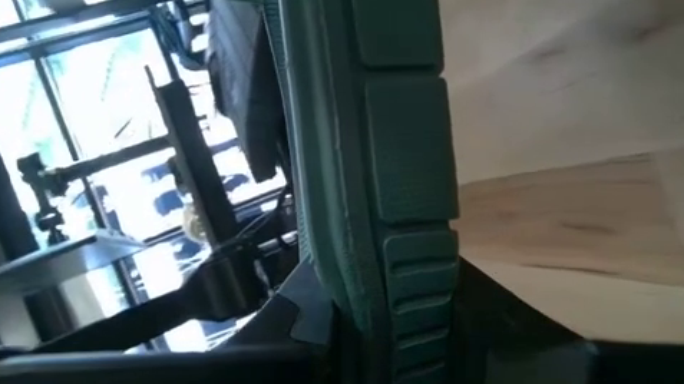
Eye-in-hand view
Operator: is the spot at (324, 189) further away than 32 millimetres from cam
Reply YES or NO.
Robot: YES
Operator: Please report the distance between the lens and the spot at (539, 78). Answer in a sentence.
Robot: Seen from the camera, the spot at (539, 78) lies at a depth of 17.0 centimetres.
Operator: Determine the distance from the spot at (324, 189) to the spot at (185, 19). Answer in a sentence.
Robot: The direct distance between the spot at (324, 189) and the spot at (185, 19) works out to 254.5 centimetres.
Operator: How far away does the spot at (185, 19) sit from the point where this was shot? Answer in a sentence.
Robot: In this image, the depth of the spot at (185, 19) is roughly 232.8 centimetres.
